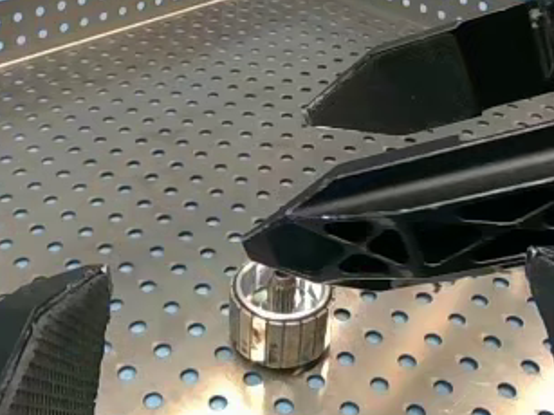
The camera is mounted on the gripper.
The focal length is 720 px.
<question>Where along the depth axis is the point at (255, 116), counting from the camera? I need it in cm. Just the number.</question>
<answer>39.5</answer>
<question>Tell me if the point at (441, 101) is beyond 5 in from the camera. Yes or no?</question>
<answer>Yes.</answer>
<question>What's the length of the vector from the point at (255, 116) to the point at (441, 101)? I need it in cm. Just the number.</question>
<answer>20.1</answer>
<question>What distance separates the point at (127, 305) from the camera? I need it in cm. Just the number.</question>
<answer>27.9</answer>
